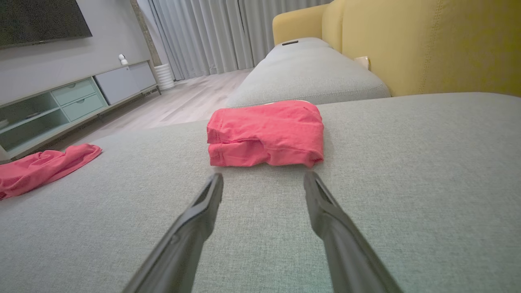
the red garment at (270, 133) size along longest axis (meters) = 0.148
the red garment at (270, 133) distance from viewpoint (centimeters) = 23.3
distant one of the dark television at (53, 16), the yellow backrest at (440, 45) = dark television
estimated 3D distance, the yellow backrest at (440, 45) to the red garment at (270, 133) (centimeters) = 54.3
